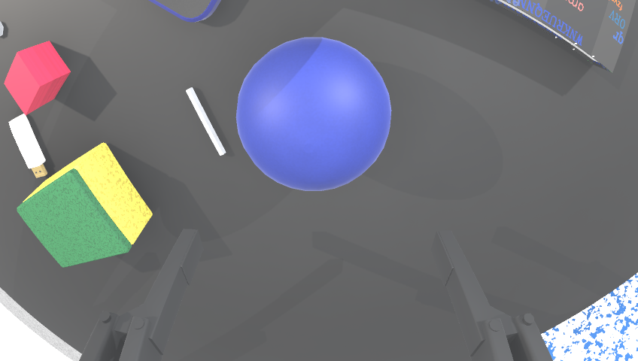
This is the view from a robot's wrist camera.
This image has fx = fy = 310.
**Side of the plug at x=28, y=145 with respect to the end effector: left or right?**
left

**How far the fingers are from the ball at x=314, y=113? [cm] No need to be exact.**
Distance is 7 cm.

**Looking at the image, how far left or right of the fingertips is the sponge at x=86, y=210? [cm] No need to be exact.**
Approximately 12 cm left.

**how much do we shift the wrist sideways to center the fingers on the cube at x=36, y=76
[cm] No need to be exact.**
About 14 cm left, I think.

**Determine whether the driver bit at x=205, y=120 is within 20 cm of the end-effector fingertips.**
Yes

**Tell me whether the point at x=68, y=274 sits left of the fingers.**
Yes

